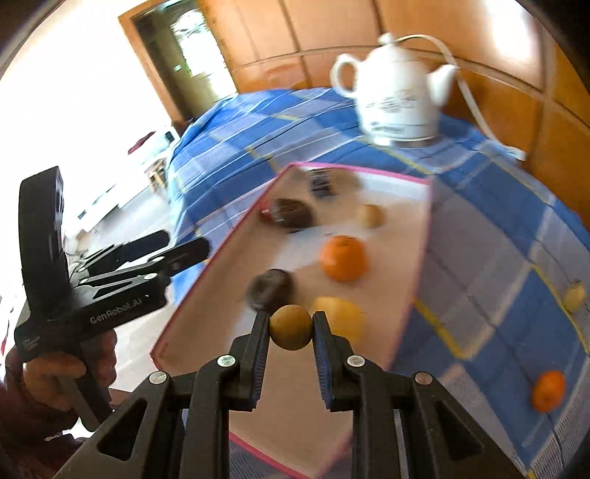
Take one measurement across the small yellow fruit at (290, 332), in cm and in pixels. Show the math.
Real size ≈ 2.3 cm
Edge pixels: (290, 304), (290, 350)
Size in pixels = 350 - 304 = 46 px
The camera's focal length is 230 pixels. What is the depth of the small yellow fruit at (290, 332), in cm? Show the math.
Depth = focal length × real size / size in pixels = 230 × 2.3 / 46 = 11.5 cm
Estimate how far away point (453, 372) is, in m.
0.13
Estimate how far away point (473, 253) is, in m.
0.18
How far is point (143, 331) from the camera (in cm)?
91.1
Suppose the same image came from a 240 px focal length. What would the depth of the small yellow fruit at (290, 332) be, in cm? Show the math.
Depth = focal length × real size / size in pixels = 240 × 2.3 / 46 = 12.0 cm
